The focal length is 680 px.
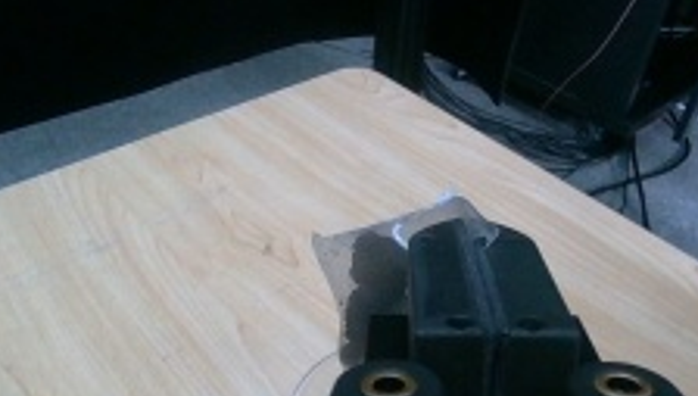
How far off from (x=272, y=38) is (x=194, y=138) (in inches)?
36.66

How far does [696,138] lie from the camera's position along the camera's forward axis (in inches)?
67.12

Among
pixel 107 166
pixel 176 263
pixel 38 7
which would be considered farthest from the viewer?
pixel 38 7

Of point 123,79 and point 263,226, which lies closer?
point 263,226

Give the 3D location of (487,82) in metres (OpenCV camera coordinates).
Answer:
(0.327, -0.268, 1.589)

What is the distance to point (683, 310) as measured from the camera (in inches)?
14.52

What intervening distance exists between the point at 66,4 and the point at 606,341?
3.247ft

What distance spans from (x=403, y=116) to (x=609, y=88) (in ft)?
3.496

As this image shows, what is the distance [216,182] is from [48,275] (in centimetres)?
11.6

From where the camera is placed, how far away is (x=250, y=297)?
36.3 centimetres

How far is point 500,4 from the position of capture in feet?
4.834

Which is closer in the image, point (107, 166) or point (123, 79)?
point (107, 166)

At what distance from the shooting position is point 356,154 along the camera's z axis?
47.5cm

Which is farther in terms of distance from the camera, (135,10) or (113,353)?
(135,10)

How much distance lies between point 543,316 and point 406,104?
1.510 feet

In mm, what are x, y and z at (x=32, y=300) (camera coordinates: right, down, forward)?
(-160, 53, 353)

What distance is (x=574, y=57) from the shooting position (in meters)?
1.448

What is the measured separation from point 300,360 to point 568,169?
1.322 meters

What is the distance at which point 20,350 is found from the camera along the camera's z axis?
0.327 m

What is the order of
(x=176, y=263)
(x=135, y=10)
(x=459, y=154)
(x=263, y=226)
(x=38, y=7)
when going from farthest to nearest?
(x=135, y=10) → (x=38, y=7) → (x=459, y=154) → (x=263, y=226) → (x=176, y=263)

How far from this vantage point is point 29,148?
1315 mm

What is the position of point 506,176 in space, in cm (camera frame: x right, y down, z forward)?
(11.0, -1.5, 46.5)

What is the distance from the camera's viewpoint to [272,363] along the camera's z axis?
328mm
